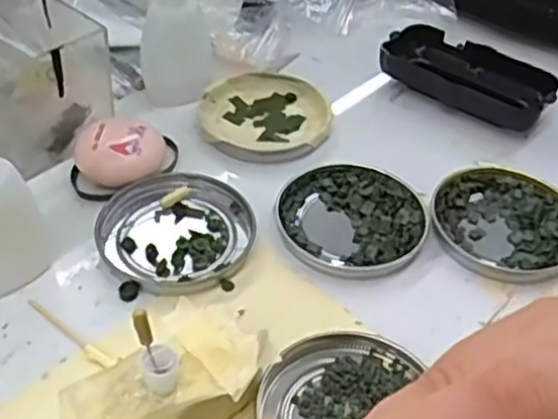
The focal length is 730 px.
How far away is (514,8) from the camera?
531 millimetres

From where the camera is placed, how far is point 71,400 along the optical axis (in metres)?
0.260

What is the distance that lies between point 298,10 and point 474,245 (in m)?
0.241

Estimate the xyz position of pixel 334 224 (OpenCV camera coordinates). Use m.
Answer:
(0.030, 0.008, 0.398)

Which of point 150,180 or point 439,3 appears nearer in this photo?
point 150,180

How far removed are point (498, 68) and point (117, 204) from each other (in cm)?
26.4

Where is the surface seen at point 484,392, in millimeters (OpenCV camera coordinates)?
(36, 32, 127)

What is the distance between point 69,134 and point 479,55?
26.9 centimetres

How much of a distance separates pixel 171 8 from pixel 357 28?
16.1 cm

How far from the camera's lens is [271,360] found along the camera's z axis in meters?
0.300

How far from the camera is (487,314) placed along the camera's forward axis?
35.9cm

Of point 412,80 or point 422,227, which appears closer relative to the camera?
point 422,227

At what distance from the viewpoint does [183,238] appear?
0.377 meters

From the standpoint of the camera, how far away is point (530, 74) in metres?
0.473

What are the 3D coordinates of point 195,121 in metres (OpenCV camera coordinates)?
(-0.051, -0.053, 0.445)

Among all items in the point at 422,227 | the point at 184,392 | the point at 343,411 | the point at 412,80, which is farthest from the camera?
the point at 412,80

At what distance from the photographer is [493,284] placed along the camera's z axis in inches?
14.57

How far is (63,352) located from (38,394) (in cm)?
2.2

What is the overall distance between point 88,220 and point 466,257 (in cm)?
19.7

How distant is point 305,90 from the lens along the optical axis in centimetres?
47.3

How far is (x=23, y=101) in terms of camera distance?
0.385 metres

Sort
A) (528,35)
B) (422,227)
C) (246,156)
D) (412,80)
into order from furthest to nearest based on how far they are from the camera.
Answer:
(528,35)
(412,80)
(246,156)
(422,227)

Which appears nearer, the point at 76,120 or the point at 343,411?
the point at 343,411
